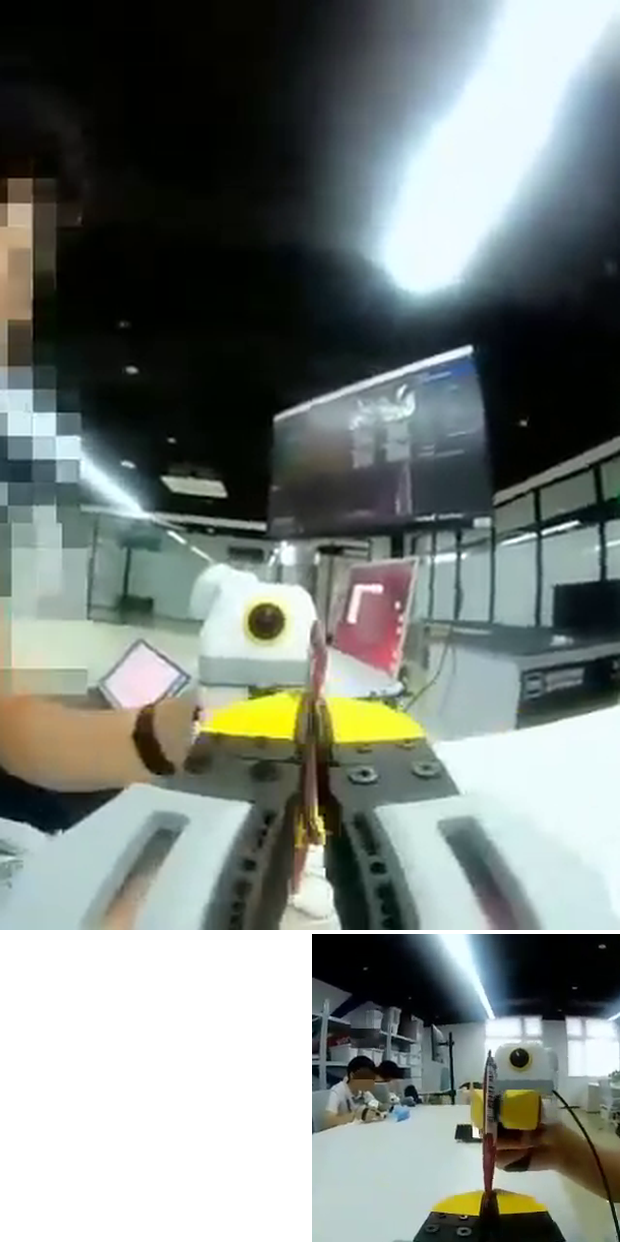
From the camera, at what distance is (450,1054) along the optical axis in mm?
2294

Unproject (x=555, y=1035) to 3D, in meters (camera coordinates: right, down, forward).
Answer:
(2.125, -1.270, 4.768)

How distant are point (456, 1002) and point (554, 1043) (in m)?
2.489

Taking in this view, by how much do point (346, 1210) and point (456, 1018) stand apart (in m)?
5.305

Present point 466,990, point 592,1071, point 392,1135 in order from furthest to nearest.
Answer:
point 592,1071, point 466,990, point 392,1135

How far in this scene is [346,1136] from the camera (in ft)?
3.154

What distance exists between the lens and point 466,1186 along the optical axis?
50.4cm

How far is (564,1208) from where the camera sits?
357mm

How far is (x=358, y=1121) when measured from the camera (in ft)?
4.336

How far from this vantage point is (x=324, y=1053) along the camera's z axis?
2.078m

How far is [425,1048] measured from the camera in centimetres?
514.4

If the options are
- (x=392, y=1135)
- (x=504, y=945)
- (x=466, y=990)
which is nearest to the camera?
(x=392, y=1135)

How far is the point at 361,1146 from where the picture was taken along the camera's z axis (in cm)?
82.1

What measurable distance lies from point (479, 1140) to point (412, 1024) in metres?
4.440

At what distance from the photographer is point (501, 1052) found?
0.246 metres

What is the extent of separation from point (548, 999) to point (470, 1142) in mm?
4350

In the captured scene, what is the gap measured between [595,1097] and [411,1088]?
407.8 centimetres

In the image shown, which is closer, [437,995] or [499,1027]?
[437,995]

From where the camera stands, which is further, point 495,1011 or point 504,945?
point 495,1011

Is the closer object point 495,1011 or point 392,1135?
point 392,1135

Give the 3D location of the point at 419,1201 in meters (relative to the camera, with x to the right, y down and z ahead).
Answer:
(-0.114, 0.255, 0.434)

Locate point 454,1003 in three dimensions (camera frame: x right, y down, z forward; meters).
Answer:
(-0.294, -1.906, 4.634)

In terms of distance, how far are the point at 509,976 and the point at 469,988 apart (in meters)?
0.862
